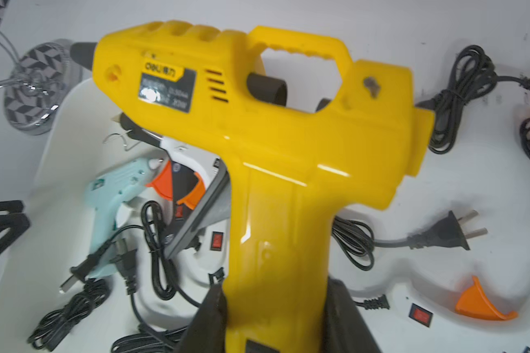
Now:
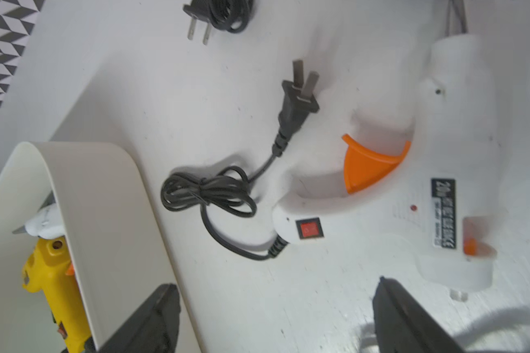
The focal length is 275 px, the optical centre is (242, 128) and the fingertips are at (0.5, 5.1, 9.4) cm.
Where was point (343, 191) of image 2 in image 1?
[451, 307]
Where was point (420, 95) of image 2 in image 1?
out of view
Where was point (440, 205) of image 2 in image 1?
out of view
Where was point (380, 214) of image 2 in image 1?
[480, 342]
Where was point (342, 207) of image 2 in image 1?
[454, 319]
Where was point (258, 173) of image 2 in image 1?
[384, 243]
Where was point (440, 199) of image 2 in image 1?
out of view
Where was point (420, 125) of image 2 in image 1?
out of view
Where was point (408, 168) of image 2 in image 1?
[513, 330]
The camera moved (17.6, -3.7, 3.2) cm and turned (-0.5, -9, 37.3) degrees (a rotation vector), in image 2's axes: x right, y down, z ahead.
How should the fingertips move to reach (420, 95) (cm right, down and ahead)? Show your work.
Match in image 1: out of view, so can't triangulate
Depth by eye ≈ 12.6 cm
Right of the camera = (x - centre x) × depth / focal length = (420 - 242) × 12.6 / 275 = 8.2 cm
Down from the camera = (y - centre y) × depth / focal length = (95 - 128) × 12.6 / 275 = -1.5 cm
From the fingertips = (right, down, depth) - fingertips = (8.2, -1.5, 12.6) - (0.5, 5.1, 9.4) = (7.7, -6.6, 3.2) cm
Between the fingers? no
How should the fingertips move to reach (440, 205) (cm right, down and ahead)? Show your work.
Match in image 1: out of view, so can't triangulate
Depth by eye ≈ 12.3 cm
Right of the camera ≈ 8.9 cm
Down from the camera ≈ 3.2 cm
From the fingertips = (right, down, depth) - fingertips = (8.9, 3.2, 12.3) - (0.5, 5.1, 9.4) = (8.4, -1.9, 2.9) cm
Between the fingers? no
